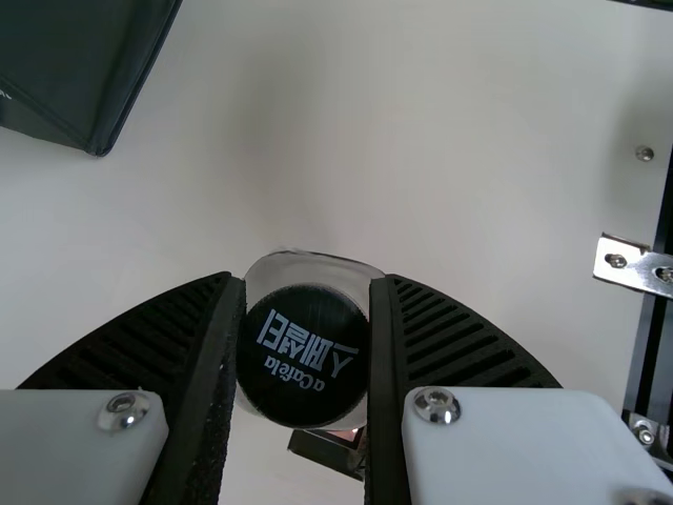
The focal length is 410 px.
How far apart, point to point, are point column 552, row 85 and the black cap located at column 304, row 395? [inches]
14.2 inches
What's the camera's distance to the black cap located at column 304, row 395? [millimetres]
112 millimetres
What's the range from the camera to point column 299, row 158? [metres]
0.351 metres
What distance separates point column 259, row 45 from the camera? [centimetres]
37.6 centimetres
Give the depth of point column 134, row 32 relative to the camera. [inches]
13.8 inches
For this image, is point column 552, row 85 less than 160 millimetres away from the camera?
no
